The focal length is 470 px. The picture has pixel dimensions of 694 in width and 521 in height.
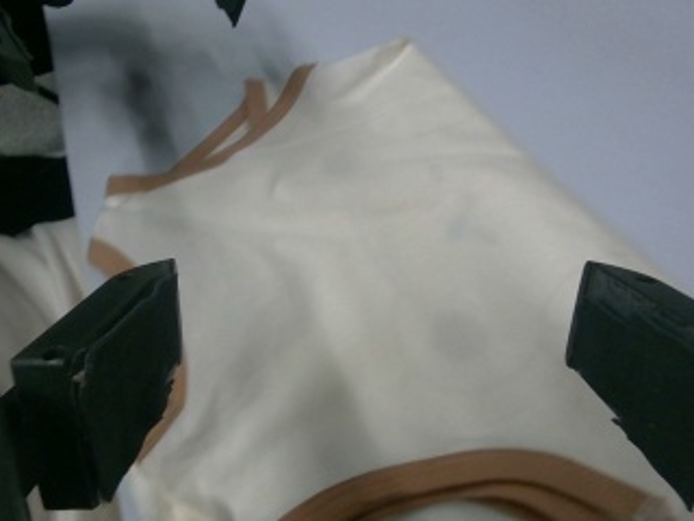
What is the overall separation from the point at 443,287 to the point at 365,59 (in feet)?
0.60

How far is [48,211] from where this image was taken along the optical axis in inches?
13.56

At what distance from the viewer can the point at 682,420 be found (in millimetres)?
69

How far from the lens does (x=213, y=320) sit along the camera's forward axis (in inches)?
8.03

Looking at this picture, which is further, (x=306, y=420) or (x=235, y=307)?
(x=235, y=307)

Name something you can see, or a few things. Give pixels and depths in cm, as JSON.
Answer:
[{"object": "cloth", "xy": [389, 270], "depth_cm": 21.7}]

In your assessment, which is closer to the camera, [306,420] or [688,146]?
[306,420]

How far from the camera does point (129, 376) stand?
7.1cm

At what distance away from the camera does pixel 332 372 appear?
19.0 centimetres

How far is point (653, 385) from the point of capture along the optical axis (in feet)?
0.24

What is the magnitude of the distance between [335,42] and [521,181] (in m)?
0.17

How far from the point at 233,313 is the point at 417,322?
80 mm

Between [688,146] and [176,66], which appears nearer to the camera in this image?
[688,146]

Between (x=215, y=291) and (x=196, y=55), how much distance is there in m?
0.21

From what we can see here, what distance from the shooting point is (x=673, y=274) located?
0.688 ft

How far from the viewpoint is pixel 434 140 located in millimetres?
265

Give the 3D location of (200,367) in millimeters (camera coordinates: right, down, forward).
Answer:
(-60, 44, 191)

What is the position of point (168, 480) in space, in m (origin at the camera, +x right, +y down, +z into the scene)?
(-0.065, 0.080, 0.168)
